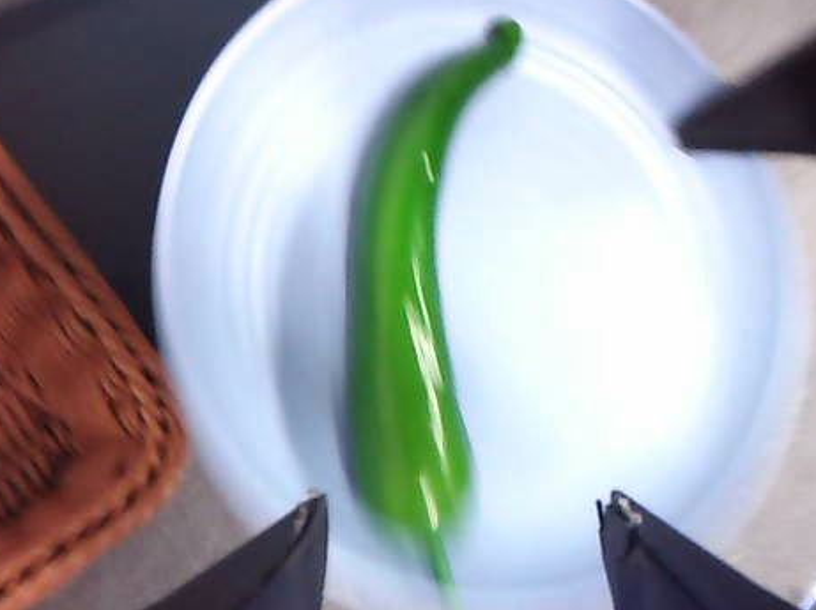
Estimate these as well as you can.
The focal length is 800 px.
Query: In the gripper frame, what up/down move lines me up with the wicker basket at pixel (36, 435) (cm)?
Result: down 5.7
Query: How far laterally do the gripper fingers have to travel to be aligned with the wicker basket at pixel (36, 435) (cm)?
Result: left 15.6
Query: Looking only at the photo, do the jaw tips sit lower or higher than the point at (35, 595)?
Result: higher
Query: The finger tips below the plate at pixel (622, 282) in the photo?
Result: yes
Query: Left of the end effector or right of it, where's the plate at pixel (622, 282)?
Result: right
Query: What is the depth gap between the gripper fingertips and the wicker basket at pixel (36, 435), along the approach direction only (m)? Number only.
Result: 0.149
